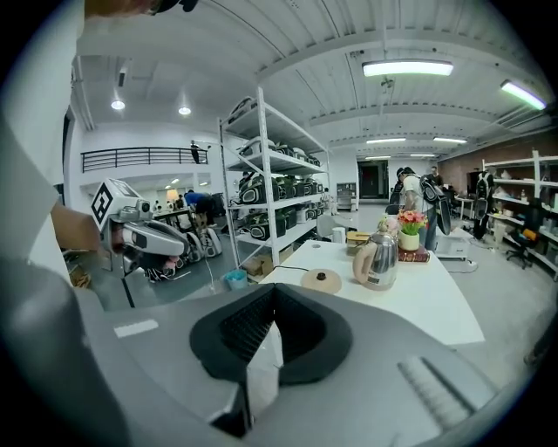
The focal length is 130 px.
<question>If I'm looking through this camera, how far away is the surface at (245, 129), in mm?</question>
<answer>1274mm</answer>
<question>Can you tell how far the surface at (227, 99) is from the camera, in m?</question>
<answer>2.648m</answer>
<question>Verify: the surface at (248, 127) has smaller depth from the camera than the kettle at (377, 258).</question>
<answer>No</answer>
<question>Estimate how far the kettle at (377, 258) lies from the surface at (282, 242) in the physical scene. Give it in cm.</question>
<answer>92.5cm</answer>
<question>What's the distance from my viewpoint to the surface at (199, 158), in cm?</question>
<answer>606.5cm</answer>
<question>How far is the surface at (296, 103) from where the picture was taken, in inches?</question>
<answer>84.6in</answer>
